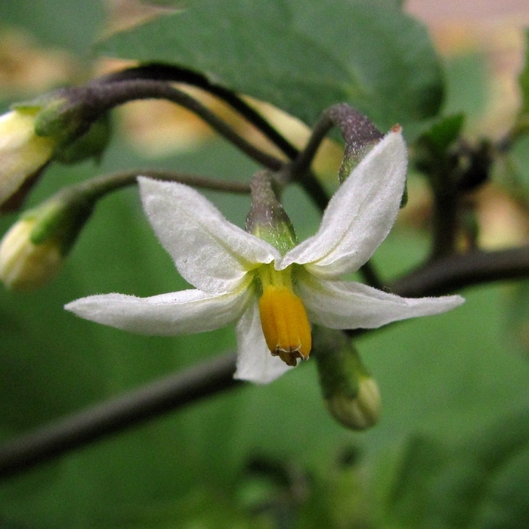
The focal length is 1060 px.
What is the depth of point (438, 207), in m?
0.04
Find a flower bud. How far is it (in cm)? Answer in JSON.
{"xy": [345, 381], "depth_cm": 3.2}
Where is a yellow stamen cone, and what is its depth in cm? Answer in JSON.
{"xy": [285, 324], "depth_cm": 2.8}
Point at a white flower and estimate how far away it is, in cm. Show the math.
Position in the image: (268, 272)
Endpoints: (69, 308), (459, 296)
Size in the image = √((459 − 69)² + (308 − 296)²) = 390 px
Physical size ≈ 1.0 cm
Depth = focal length × physical size / size in the image = 1060 × 1.0 / 390 = 2.7 cm
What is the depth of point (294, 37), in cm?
3.6
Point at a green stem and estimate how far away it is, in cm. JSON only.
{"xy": [131, 178], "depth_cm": 3.3}
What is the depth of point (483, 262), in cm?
3.7
